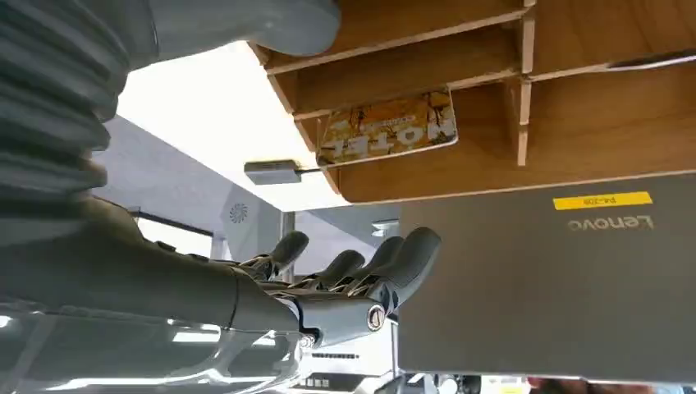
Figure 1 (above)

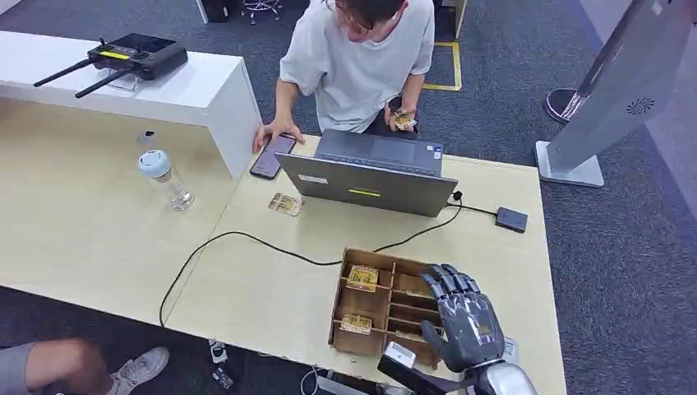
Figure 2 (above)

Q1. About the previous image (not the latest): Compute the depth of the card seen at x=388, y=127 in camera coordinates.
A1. approx. 15.2 cm

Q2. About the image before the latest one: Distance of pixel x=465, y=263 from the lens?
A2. approx. 31.9 cm

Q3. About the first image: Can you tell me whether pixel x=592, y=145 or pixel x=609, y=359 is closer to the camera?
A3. pixel x=592, y=145

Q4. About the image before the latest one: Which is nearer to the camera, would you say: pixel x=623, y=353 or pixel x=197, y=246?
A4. pixel x=623, y=353

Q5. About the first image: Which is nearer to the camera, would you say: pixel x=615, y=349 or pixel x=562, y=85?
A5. pixel x=562, y=85

